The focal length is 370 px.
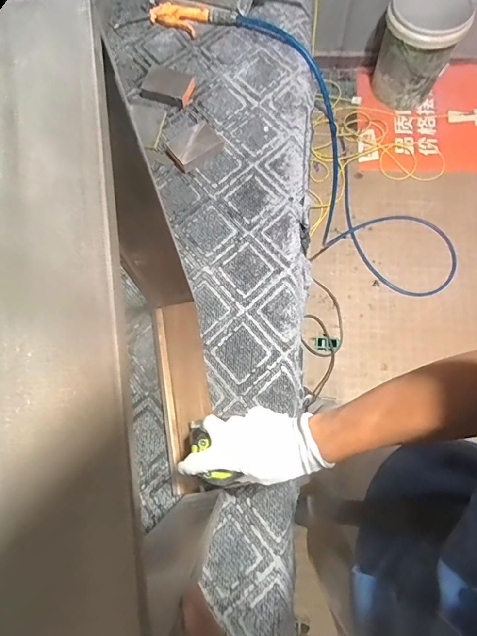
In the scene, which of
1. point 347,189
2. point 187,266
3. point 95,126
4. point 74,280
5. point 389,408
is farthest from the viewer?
point 347,189

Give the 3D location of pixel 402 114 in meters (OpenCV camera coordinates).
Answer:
(0.764, -0.946, 1.776)

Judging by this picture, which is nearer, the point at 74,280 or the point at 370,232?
the point at 74,280

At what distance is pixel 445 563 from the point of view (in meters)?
0.313

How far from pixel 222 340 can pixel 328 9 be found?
179.4 centimetres

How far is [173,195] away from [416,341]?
3.760 ft

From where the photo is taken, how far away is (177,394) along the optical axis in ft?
2.086

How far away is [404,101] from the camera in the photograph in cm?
175.5

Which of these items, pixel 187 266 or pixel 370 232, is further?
pixel 370 232

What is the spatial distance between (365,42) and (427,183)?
755mm

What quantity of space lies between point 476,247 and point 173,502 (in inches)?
62.58

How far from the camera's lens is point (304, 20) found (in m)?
0.926

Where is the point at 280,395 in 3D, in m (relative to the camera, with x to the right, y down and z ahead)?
(0.073, 0.135, 0.642)

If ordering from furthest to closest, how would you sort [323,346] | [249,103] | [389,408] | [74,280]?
1. [323,346]
2. [249,103]
3. [389,408]
4. [74,280]

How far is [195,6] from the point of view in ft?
2.993

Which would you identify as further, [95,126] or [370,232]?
[370,232]

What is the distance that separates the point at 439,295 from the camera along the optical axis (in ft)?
5.007

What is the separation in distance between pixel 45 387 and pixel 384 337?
1472 mm

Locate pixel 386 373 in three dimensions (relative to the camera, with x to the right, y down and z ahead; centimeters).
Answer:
(56.6, 21.5, 142.2)

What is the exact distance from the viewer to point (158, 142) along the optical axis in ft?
2.658

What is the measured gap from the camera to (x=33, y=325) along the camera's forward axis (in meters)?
0.159

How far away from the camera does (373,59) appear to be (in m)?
1.839

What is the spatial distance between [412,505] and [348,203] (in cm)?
147.9
